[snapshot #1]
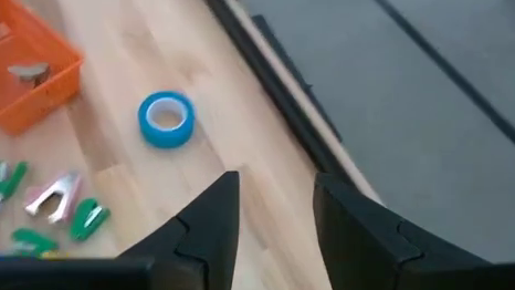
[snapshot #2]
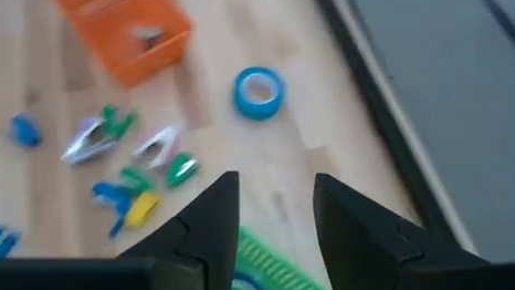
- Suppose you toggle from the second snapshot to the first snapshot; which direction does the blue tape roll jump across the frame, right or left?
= left
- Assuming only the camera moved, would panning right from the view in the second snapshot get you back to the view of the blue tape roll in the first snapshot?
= yes
